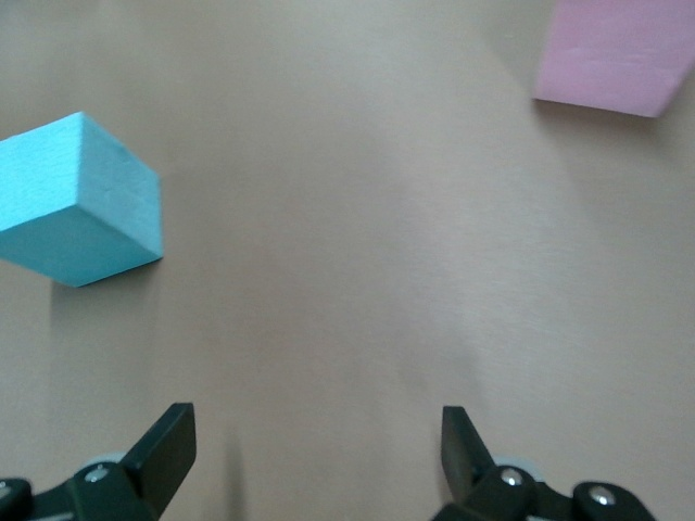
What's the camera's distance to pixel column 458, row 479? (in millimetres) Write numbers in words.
One hundred twenty-five millimetres.
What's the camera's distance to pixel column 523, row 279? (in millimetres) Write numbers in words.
One hundred ninety-three millimetres.
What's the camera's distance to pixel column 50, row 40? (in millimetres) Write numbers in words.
Three hundred forty-nine millimetres.
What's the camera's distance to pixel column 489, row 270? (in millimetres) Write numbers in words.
One hundred ninety-eight millimetres.
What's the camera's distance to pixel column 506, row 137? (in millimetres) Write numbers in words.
Two hundred twenty-one millimetres.
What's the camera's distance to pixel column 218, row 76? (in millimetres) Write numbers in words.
Two hundred eighty-eight millimetres.
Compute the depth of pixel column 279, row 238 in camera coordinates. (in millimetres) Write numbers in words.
Two hundred thirty-one millimetres.
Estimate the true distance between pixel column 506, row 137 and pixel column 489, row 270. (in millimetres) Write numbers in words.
Seventy-six millimetres.
